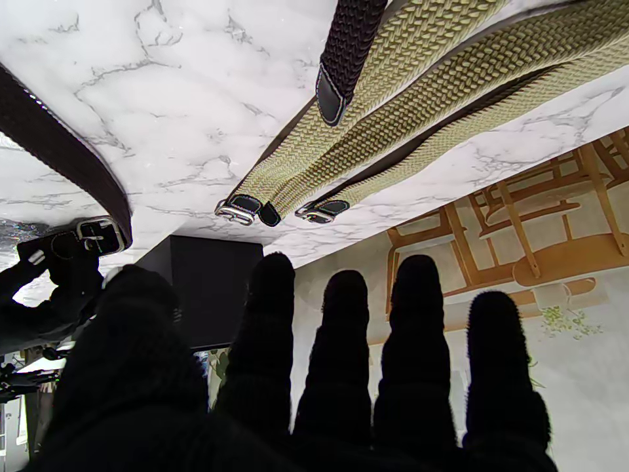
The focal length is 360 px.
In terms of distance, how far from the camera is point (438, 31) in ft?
0.62

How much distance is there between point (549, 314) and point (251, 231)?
47.3 cm

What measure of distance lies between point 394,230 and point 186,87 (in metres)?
0.57

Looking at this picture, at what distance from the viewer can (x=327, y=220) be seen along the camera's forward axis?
0.47 metres

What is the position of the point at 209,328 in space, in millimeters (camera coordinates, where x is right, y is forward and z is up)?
(-137, 474, -123)

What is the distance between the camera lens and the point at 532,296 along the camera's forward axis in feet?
1.82

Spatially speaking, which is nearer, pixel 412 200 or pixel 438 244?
pixel 412 200

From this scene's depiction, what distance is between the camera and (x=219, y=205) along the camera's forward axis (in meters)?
0.41

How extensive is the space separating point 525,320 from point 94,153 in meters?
0.61

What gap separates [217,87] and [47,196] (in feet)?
0.70

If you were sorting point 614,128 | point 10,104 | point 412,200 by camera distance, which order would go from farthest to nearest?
point 412,200 → point 614,128 → point 10,104

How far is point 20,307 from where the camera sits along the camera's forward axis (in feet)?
1.24

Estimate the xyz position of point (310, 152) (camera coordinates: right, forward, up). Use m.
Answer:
(-0.002, 0.291, 0.066)

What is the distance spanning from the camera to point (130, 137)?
10.72 inches

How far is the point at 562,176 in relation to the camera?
22.68 inches

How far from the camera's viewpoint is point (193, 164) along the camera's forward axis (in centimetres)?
32.0

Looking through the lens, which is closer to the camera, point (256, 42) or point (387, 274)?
point (256, 42)

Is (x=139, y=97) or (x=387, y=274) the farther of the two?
(x=387, y=274)

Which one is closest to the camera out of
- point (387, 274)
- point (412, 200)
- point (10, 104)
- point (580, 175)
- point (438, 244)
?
point (10, 104)

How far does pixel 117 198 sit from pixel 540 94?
0.37 metres

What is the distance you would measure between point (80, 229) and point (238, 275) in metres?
0.20

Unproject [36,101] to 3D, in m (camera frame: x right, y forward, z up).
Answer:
(-0.169, 0.227, 0.081)

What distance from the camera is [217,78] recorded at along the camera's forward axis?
230 mm
